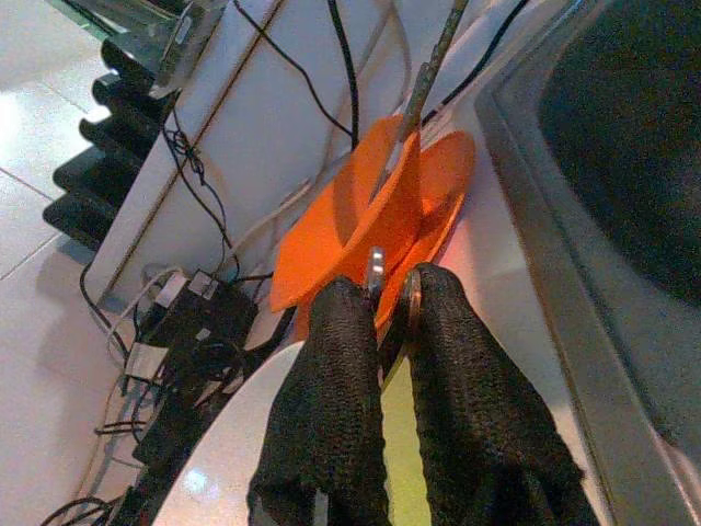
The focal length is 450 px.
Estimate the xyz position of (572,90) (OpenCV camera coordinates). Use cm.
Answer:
(16.0, -12.6, 31.8)

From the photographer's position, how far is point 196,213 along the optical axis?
0.58 meters

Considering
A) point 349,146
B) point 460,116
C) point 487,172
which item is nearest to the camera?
point 487,172

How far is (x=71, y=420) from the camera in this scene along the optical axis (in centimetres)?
59.7

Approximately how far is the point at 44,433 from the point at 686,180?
0.76m

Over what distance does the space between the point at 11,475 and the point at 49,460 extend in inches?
1.51

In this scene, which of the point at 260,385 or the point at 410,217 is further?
the point at 410,217

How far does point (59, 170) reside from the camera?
2.001 ft

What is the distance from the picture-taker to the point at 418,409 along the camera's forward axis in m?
0.08

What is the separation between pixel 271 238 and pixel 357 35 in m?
0.27

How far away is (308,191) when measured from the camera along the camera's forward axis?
0.53m

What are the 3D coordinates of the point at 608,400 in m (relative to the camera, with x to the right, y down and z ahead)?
(0.082, 0.044, 0.140)

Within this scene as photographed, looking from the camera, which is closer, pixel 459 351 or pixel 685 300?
pixel 459 351

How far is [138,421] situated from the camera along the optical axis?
24.68 inches

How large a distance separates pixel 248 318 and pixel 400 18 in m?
0.40

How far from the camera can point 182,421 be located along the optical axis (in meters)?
0.42

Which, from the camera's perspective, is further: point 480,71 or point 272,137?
point 272,137

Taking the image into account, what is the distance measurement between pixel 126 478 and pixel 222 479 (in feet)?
1.57

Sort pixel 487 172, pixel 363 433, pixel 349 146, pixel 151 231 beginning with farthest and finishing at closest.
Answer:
pixel 151 231 > pixel 349 146 > pixel 487 172 > pixel 363 433

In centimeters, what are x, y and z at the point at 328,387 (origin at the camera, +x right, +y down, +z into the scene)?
(-0.4, 1.8, 6.5)

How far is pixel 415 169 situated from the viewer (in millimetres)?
294

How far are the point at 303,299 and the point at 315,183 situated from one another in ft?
0.85

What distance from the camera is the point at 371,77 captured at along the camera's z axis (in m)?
0.45
